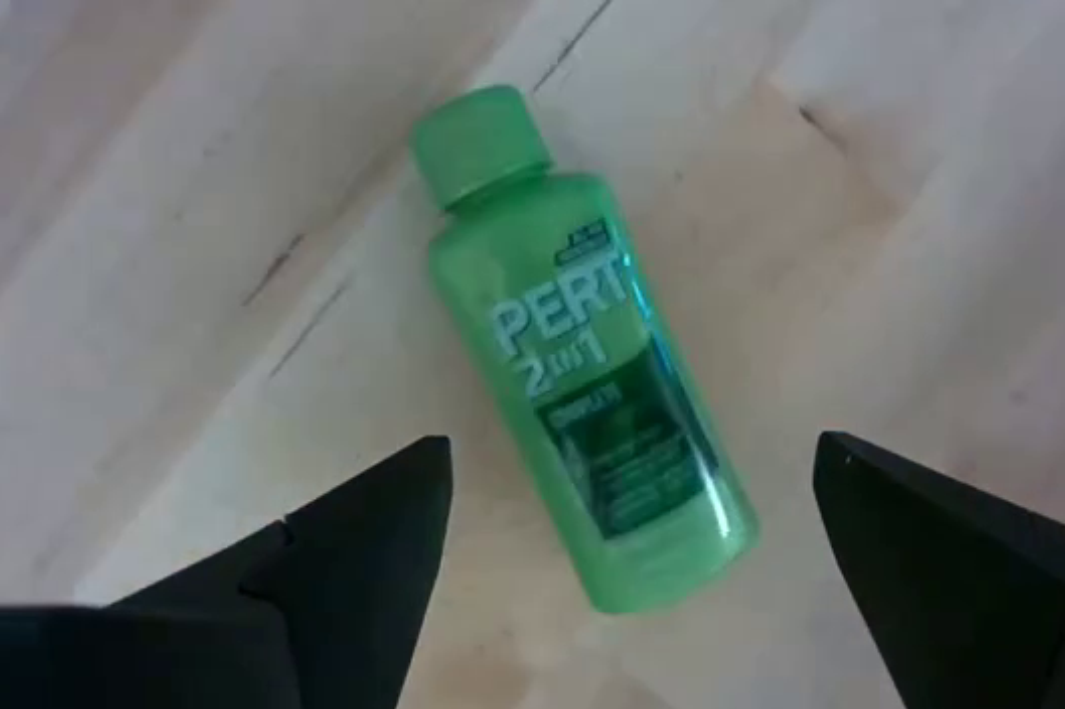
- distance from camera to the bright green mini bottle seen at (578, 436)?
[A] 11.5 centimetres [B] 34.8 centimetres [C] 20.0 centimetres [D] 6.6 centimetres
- [A]
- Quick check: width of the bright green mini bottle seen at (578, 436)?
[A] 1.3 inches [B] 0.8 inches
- [A]
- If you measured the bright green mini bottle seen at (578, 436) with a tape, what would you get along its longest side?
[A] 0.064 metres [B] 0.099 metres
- [B]
